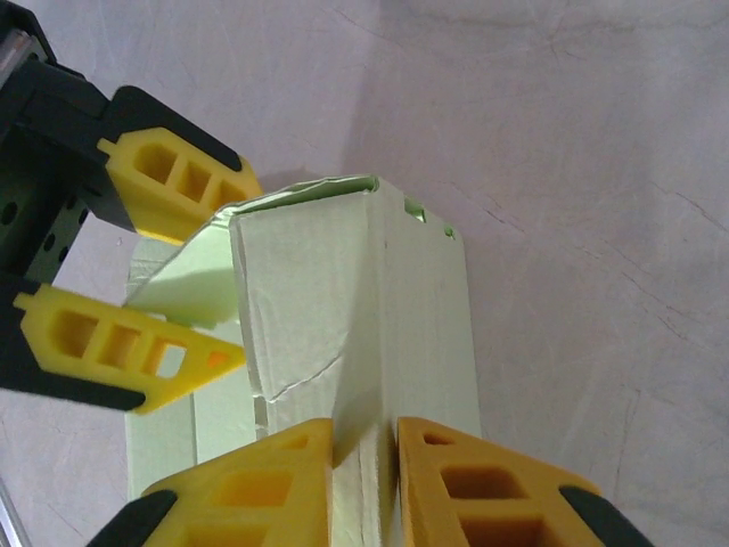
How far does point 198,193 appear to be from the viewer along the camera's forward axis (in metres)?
0.140

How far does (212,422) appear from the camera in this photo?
8.76 inches

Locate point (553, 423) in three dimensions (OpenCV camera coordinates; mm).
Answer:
(72, 55, 166)

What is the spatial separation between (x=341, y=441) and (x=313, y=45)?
186 millimetres

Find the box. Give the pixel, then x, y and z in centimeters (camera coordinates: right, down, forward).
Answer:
(387,296), at (0.6, 0.4, 9.2)

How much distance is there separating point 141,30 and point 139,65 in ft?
0.066

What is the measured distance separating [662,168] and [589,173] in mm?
23

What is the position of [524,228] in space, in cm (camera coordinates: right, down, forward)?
(6.4, -1.8, 17.2)

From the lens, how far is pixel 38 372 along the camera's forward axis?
10.8cm

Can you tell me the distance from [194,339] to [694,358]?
0.164 metres

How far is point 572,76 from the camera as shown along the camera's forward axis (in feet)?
0.549

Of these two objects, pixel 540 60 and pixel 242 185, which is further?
pixel 540 60

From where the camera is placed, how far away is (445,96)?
0.185m

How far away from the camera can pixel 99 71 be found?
26.2 centimetres

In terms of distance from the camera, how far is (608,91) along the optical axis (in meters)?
0.163

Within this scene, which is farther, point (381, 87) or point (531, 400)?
point (381, 87)

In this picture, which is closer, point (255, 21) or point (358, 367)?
point (358, 367)

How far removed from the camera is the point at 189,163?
0.132 m
